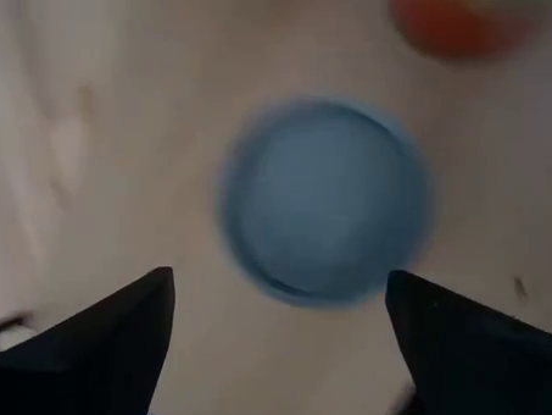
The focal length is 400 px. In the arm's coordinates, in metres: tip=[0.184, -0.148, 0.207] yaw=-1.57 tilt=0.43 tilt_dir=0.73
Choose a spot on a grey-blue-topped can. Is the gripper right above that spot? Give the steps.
Grey-blue-topped can: pixel (324, 200)
Where the gripper would land: (324, 258)
Offset right in the picture ≈ 0.000 m
Offset up in the picture ≈ 0.027 m
Picture right, in the arm's axes = (cos(yaw), sin(yaw)) = (cos(-1.57), sin(-1.57)) = (0.001, -1.000)
Picture up, in the arm's axes = (-sin(yaw), cos(yaw)) = (1.000, 0.001)
Move = offset right × picture right + offset up × picture up = 0.000 × (0.001, -1.000) + 0.027 × (1.000, 0.001) = (0.027, 0.000) m
New position = tip + move = (0.184, -0.148) + (0.027, 0.000) = (0.211, -0.148) m
Length of the move = √(0.027² + 0.000²) = 0.027 m
Lined up (within 0.02 m)? 0.027 ≥ 0.02, so no
